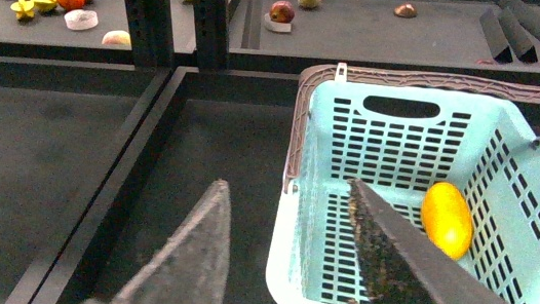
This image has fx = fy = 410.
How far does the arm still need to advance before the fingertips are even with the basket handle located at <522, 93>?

Approx. 245 millimetres

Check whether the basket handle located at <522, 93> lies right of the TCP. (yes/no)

Yes

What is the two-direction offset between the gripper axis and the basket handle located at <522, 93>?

Right by 243 millimetres / down by 106 millimetres

